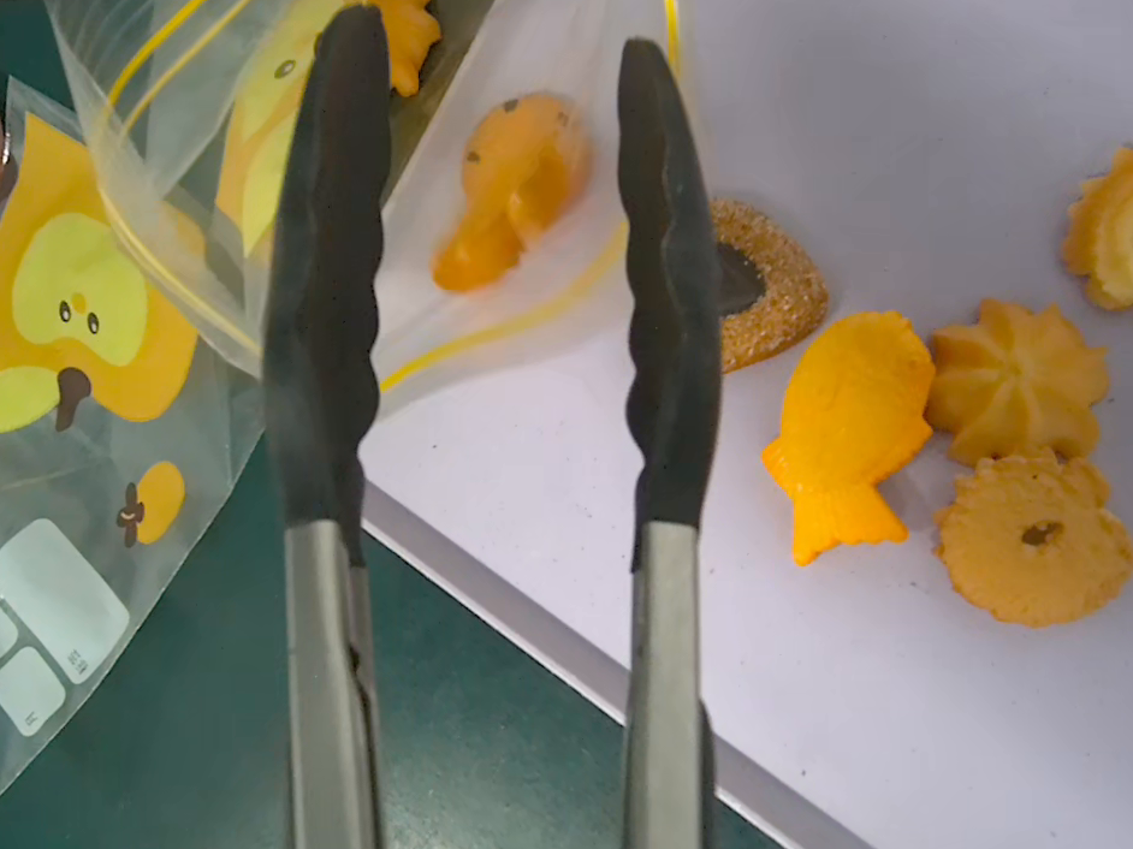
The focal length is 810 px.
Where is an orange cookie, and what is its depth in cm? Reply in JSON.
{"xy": [517, 185], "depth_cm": 25.6}
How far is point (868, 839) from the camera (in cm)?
21.2
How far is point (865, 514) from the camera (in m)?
0.21
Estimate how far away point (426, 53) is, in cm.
27.5
